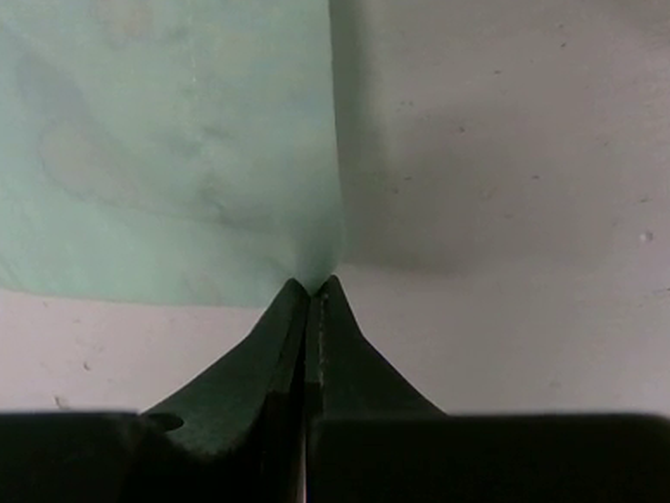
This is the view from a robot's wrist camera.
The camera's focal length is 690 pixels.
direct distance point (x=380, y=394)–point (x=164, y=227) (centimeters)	10
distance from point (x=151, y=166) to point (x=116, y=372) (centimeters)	8
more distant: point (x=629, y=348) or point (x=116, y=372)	point (x=116, y=372)
